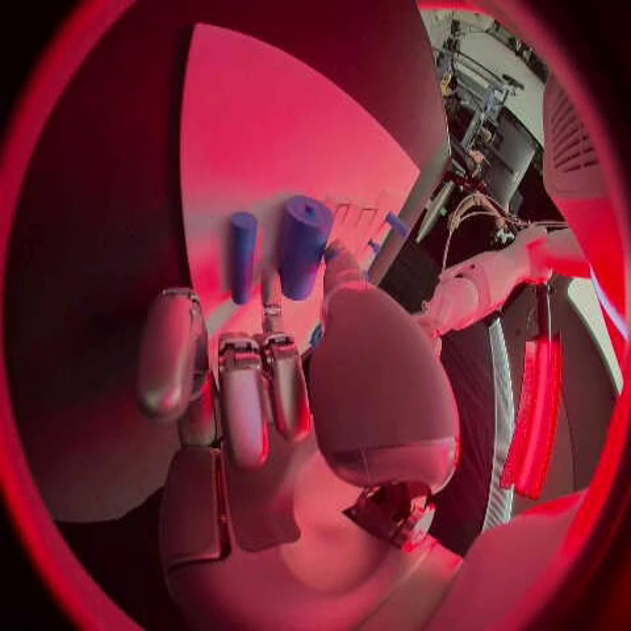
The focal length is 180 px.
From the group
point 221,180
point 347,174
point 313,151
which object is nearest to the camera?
point 221,180

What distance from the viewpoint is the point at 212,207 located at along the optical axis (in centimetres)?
7.5

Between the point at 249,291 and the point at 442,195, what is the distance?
185.9 centimetres

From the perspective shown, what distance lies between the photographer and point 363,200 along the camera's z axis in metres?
0.18

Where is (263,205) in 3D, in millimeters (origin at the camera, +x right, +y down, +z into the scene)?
(-29, -54, 98)

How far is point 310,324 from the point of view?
0.31 m

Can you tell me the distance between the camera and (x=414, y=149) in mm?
190

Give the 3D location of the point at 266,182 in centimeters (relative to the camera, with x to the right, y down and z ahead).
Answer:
(-2.6, -6.2, 8.9)

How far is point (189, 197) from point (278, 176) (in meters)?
0.05

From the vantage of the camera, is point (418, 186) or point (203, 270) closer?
point (203, 270)

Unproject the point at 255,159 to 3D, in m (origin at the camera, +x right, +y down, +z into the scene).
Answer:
(-0.029, -0.065, 0.076)

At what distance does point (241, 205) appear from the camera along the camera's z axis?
87mm

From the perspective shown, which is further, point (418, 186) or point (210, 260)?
point (418, 186)

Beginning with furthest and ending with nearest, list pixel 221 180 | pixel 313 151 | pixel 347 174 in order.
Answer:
pixel 347 174
pixel 313 151
pixel 221 180

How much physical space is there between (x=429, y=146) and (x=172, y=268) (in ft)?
1.31

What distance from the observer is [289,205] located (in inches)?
4.01

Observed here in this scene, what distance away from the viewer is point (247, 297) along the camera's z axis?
0.366 feet

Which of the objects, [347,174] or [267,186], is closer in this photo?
[267,186]

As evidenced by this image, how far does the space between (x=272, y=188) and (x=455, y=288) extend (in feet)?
1.24

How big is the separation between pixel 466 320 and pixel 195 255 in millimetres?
428

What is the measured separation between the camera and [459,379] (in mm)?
1346

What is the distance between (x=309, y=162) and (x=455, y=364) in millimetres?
2010

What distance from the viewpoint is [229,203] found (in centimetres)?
8.1
